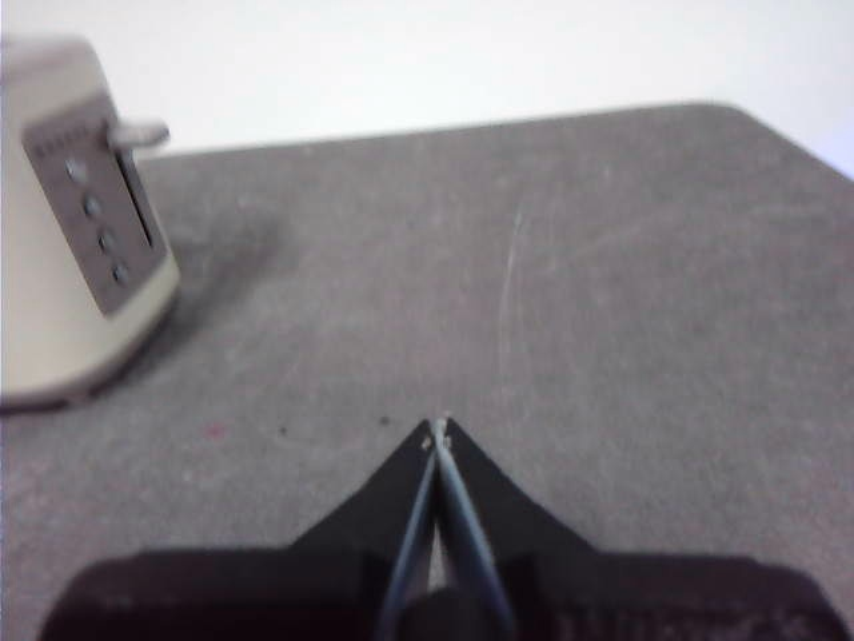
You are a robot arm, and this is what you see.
left/right + up/down from the gripper axis to the lever at (x=140, y=131)
Give it in cm. Return JSON. Use signs: + is left and down.
Answer:
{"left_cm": 16.3, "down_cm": -4.8}
So how far away from us is the lever at (x=140, y=131) in this picture? Give it in cm. Return JSON.
Answer:
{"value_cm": 33.2}
